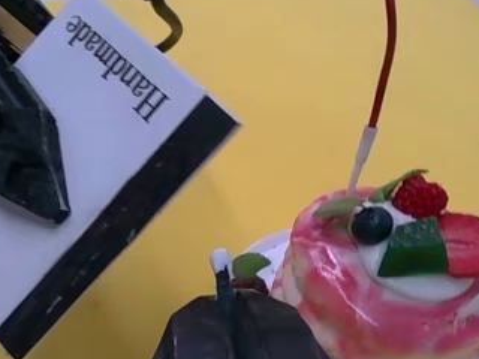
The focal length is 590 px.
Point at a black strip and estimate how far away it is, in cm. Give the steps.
Location: (202, 132)
Opposite edges: (5, 346), (222, 109)
Apparent size = √((222 − 5)² + (346 − 109)²) = 321 px
True size ≈ 7.5 cm
Depth = focal length × true size ÷ apparent size = 590 × 7.5 ÷ 321 = 13.8 cm
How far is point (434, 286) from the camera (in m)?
0.210
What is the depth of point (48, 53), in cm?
15.7
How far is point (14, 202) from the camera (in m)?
0.144
